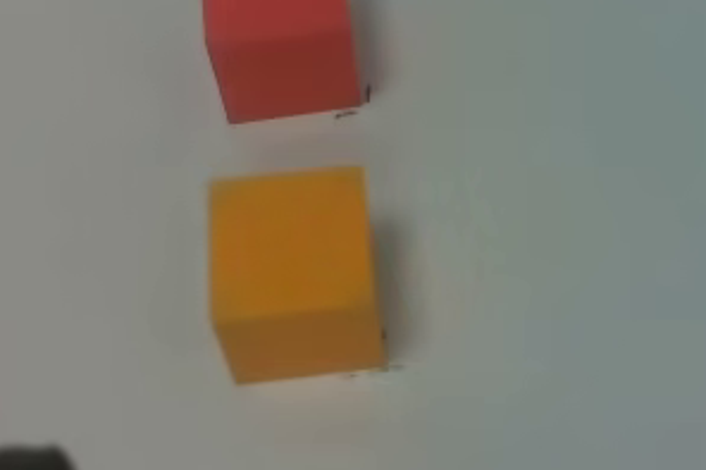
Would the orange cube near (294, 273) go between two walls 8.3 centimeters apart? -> Yes.
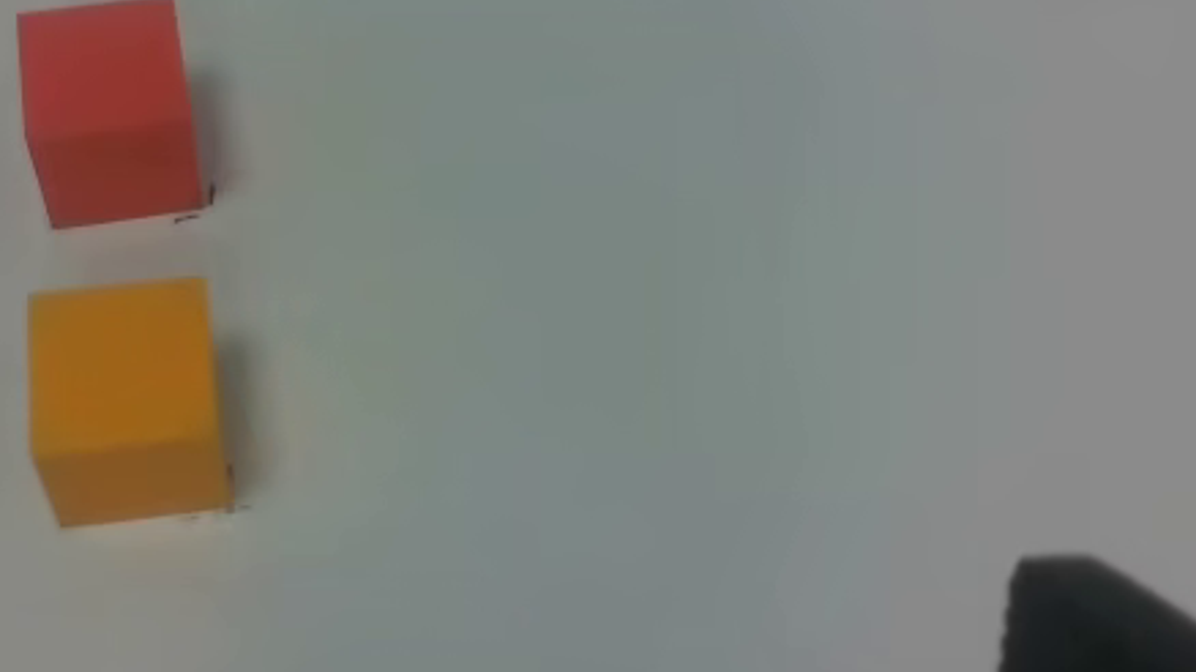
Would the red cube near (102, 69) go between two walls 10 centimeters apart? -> Yes.
